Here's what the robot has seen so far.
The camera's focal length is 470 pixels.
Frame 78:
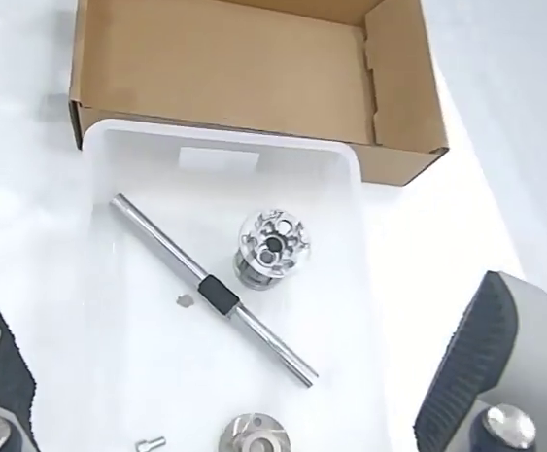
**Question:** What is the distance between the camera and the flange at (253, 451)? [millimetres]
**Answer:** 344 mm

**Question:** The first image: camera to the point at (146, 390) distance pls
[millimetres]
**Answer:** 340 mm

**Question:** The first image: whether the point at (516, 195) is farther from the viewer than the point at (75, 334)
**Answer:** yes

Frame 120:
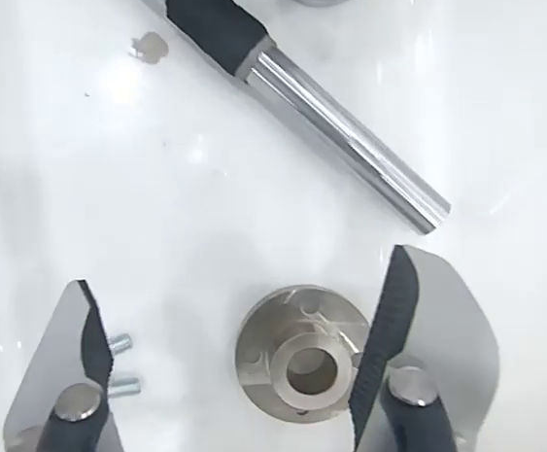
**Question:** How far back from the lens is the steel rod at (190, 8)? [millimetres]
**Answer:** 161 mm

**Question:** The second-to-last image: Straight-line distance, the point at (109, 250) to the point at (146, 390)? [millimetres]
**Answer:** 114 mm

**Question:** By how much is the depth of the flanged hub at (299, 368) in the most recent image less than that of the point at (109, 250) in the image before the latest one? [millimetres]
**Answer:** 184 mm

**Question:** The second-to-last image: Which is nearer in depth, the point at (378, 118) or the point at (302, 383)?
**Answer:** the point at (302, 383)

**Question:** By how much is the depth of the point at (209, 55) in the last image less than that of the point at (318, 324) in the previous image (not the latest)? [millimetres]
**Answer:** 216 mm

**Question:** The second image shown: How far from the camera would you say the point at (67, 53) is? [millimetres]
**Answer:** 178 mm

